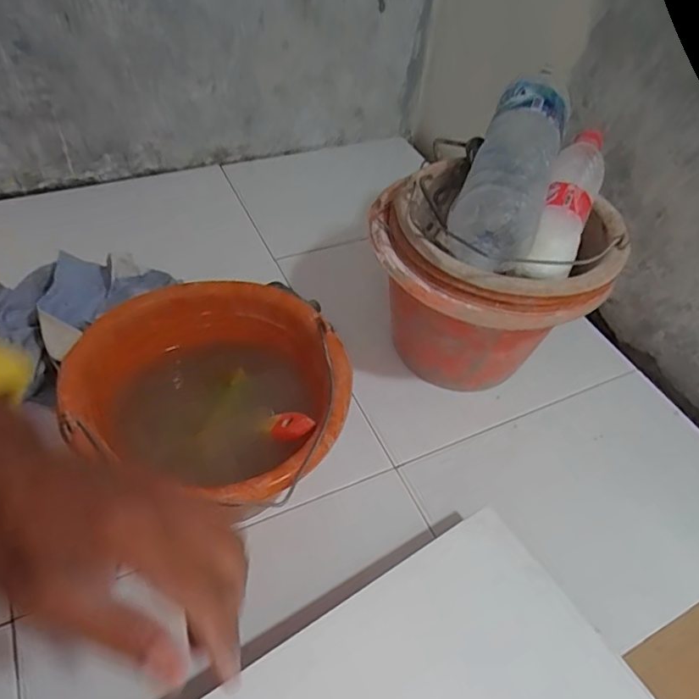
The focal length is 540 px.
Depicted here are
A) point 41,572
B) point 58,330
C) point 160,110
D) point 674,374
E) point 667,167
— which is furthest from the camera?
point 160,110

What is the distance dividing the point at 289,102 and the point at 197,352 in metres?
0.64

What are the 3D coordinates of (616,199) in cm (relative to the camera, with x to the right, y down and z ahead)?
(38.4, -21.6, 77.0)

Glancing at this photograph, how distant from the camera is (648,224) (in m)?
0.73

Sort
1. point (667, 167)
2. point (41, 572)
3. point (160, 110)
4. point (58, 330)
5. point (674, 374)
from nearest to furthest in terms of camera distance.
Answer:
point (41, 572) < point (58, 330) < point (667, 167) < point (674, 374) < point (160, 110)

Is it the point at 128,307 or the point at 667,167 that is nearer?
the point at 128,307

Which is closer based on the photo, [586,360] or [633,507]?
[633,507]

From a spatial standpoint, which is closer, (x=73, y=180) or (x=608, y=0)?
(x=608, y=0)

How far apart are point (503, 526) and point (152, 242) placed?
0.85 meters

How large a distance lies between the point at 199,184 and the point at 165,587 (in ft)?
3.10

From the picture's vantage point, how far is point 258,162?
1.07m

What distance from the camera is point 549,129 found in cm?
57.7

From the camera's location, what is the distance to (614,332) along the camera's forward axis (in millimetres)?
835

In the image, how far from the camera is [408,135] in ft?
3.80

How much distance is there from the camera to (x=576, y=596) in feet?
1.81

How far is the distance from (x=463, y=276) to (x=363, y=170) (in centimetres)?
73.0

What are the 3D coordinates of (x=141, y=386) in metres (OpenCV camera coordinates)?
(-0.212, 0.038, 0.549)

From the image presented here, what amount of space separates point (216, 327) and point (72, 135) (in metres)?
0.55

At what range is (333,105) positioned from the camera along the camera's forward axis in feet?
3.47

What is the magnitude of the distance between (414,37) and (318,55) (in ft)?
0.63

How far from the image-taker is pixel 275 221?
3.932ft

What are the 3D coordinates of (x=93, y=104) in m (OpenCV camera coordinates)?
(-0.415, -0.397, 0.877)

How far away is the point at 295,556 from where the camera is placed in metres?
0.56
